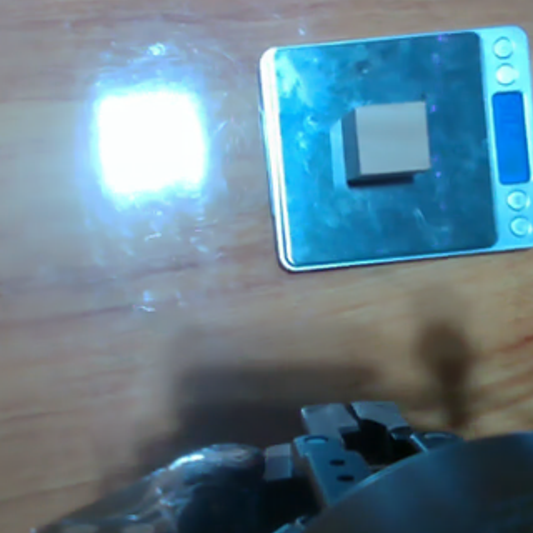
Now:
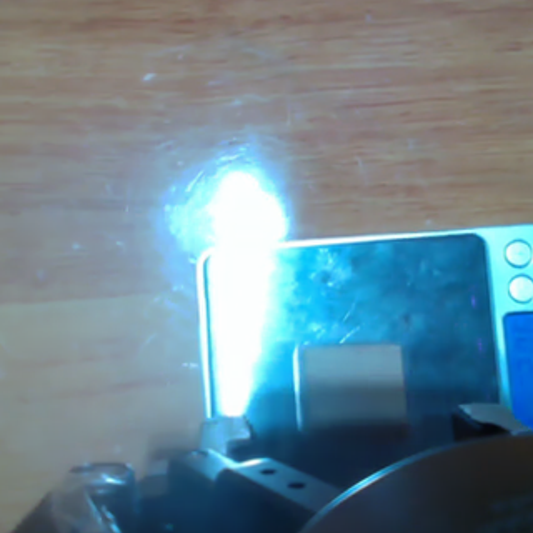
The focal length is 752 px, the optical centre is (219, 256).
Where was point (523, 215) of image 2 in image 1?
[505, 22]
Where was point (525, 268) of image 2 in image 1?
[508, 59]
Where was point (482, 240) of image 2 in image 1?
[477, 37]
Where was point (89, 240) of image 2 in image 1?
[172, 47]
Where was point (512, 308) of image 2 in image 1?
[498, 89]
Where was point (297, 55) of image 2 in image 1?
out of view
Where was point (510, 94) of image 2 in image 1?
out of view
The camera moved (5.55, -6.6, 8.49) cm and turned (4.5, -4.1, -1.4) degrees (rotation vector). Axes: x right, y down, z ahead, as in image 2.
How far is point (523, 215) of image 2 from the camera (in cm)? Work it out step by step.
In image 1: (505, 22)
Lens distortion: small
Corrected for the turn = (505, 22) rotated by (-4.5, 4.1, 1.4) degrees = (567, 87)
Disparity in y = 87 - 215 = -128 px
Pixels from centre = 87 - 256 = -169 px
Depth = (focal length * move down - pixels from centre * move ahead) / disparity = (752 * (-6.6) - (-169) * 8.49) / (-128) = (-4963.2 - (-1434.81)) / (-128) = -3528.39 / (-128) = 27.6 cm
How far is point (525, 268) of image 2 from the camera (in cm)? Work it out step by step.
In image 1: (508, 59)
Lens distortion: small
Corrected for the turn = (508, 59) rotated by (-4.5, 4.1, 1.4) degrees = (570, 124)
Disparity in y = 124 - 268 = -144 px
Pixels from centre = 124 - 256 = -132 px
Depth = (focal length * move down - pixels from centre * move ahead) / disparity = (752 * (-6.6) - (-132) * 8.49) / (-144) = (-4963.2 - (-1120.68)) / (-144) = -3842.52 / (-144) = 26.7 cm
